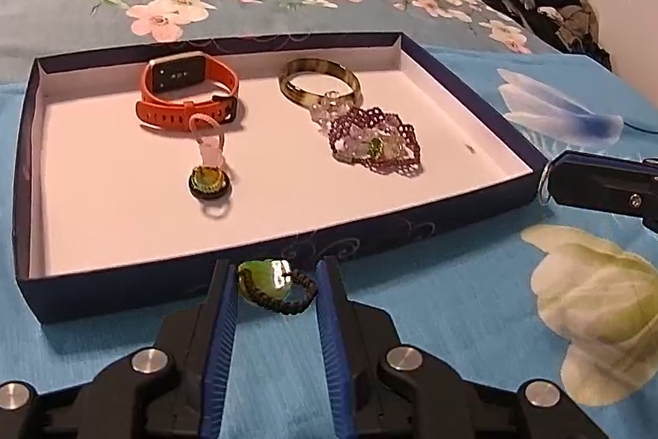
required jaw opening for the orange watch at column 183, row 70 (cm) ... 6.9
